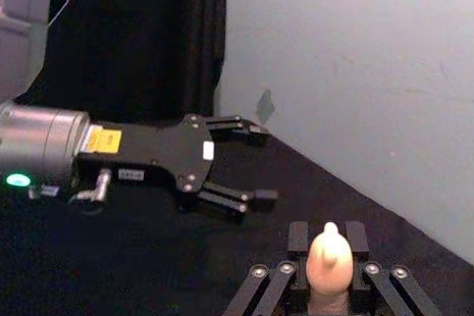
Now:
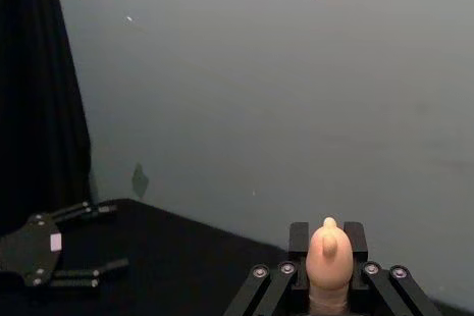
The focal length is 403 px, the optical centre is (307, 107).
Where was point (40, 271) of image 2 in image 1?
[191, 177]
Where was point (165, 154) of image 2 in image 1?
[300, 86]
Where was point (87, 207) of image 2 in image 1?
[238, 122]
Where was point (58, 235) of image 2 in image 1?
[211, 144]
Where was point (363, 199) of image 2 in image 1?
out of view
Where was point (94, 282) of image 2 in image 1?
[242, 207]
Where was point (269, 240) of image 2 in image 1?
[396, 208]
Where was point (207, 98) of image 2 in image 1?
[366, 36]
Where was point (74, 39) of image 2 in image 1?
out of view
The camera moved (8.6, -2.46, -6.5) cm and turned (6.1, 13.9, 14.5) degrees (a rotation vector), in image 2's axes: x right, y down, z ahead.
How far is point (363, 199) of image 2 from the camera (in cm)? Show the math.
Same point in image 1: out of view, so can't triangulate
Depth ≈ 49.4 cm
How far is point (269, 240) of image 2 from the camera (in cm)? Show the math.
Same point in image 1: (396, 208)
Lens distortion: small
Corrected for the turn = (396, 208) rotated by (-6.1, -13.9, -14.5) degrees = (327, 237)
Disparity in x = 327 - 269 = 58 px
Pixels from centre = 327 - 307 = 20 px
Depth = (focal length × move right - pixels from centre × move ahead) / disparity = (403 × 8.6 - 20 × (-6.5)) / 58 = (3465.8 - (-130)) / 58 = 3595.8 / 58 = 62.0 cm
